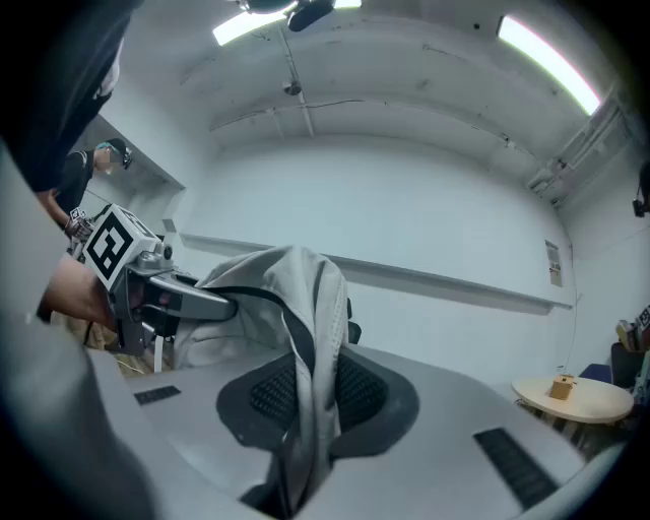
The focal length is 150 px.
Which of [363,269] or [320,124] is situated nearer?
[363,269]

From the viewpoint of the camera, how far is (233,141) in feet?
5.571

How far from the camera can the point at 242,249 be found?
140.6cm

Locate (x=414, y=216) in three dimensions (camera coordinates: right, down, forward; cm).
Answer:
(73.8, -36.5, 114.1)

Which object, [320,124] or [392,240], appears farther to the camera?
[320,124]

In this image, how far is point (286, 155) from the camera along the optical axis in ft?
4.977

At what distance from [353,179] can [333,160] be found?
33.4 centimetres

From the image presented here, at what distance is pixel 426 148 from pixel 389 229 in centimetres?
123.8

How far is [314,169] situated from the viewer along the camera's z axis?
4.598ft

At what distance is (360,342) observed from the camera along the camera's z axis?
1.052m

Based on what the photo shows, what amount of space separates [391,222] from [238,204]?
1.482m

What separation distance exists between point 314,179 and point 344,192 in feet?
1.114

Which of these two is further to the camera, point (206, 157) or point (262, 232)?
point (206, 157)

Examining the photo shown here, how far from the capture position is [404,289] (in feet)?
3.718

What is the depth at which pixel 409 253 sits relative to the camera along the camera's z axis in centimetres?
106.5

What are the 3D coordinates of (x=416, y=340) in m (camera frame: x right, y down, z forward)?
(0.697, 0.613, 0.995)

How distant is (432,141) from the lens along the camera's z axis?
1313mm
